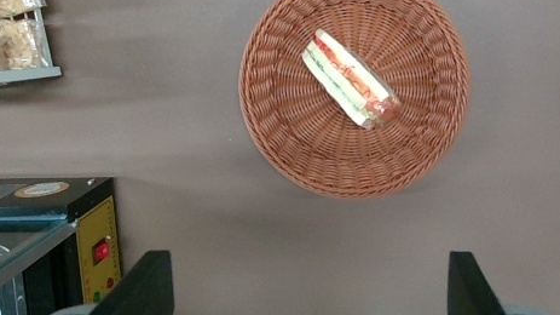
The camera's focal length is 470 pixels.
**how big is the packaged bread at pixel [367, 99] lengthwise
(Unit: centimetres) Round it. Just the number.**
13

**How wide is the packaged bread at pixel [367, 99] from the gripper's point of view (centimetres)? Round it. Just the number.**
5

